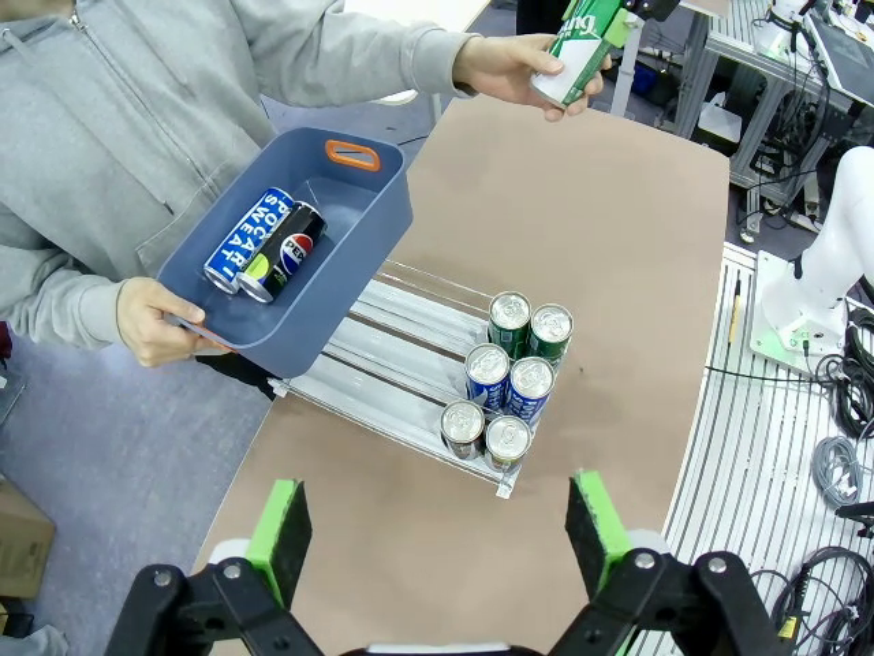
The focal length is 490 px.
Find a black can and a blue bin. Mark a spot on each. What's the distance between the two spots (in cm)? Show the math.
Black can: pixel (295, 238), depth ≈ 52.5 cm
Blue bin: pixel (350, 176), depth ≈ 59.9 cm
Difference across the image ≈ 10.4 cm
Depth difference = 59.9 - 52.5 = 7.4 cm
Total distance = √(difference across the image² + depth difference²) = √(10.4² + 7.4²) = 12.8 cm
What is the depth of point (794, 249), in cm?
173.7
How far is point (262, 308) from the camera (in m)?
0.533
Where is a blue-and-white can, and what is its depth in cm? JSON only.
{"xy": [268, 212], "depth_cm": 54.2}
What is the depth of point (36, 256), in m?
0.447
